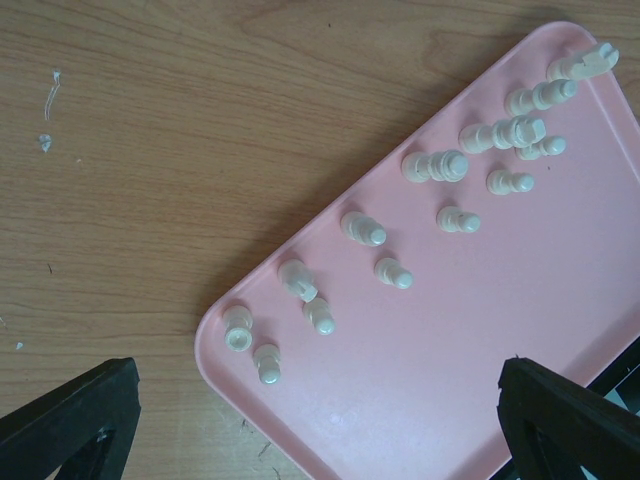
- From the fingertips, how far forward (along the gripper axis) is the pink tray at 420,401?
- 121mm
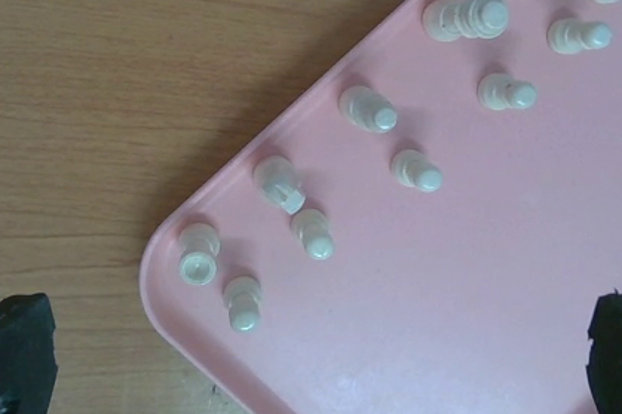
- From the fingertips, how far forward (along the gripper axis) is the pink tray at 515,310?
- 137mm
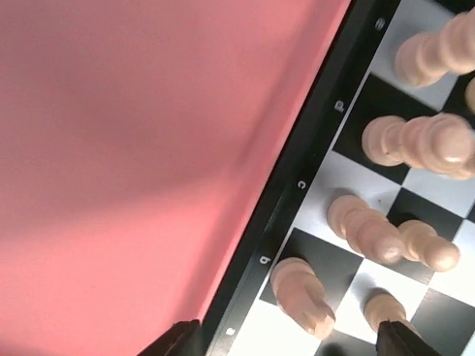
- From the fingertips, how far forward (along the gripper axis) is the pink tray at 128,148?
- 65mm
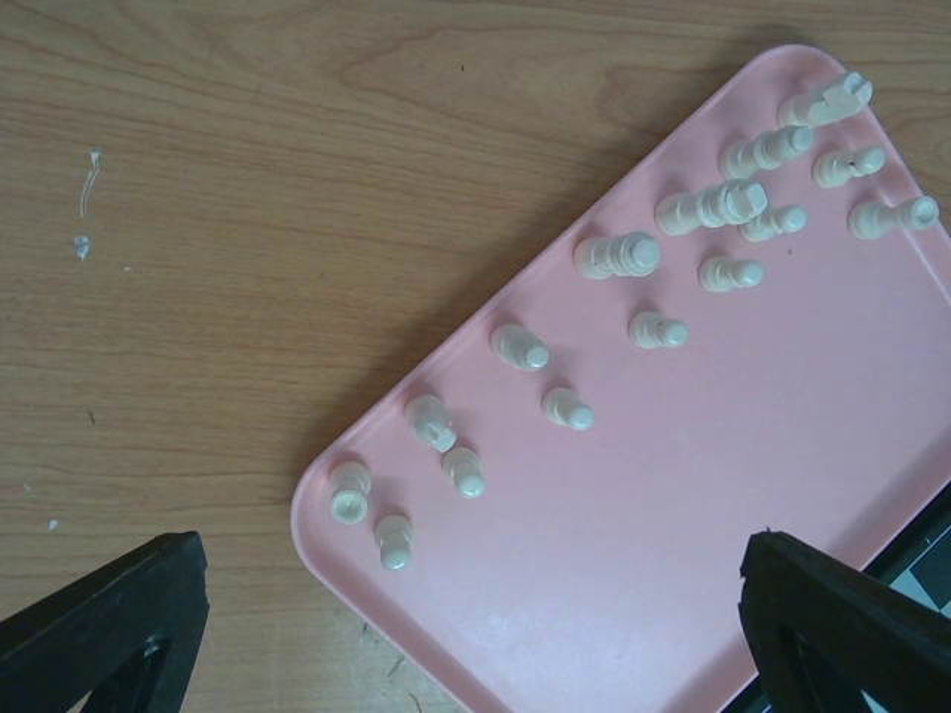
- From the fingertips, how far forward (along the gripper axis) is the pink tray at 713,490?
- 150mm
